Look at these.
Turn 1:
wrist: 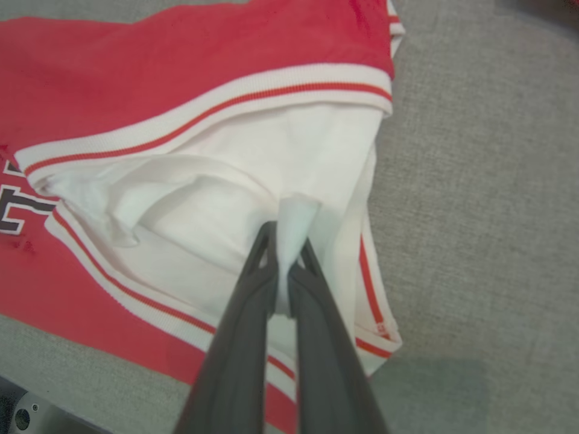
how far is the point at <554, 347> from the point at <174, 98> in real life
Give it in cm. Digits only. 19.2
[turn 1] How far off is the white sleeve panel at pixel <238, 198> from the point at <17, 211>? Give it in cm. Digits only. 11.7
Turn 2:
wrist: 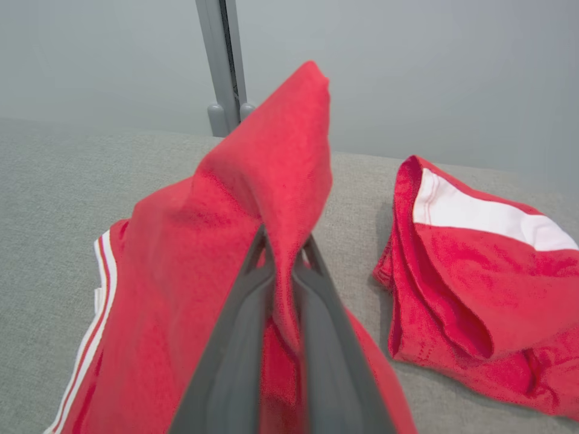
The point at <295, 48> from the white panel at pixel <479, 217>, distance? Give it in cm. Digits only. 46.1
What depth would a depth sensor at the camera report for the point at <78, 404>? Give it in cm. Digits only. 17.4
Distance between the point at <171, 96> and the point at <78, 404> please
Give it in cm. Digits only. 63.5
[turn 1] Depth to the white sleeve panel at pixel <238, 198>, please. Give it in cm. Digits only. 11.9
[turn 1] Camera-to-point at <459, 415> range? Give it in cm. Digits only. 12.7
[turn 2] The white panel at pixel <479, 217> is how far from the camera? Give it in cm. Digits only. 22.6
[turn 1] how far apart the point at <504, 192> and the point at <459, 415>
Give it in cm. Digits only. 9.8
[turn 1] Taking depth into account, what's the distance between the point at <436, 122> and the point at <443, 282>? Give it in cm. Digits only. 7.0
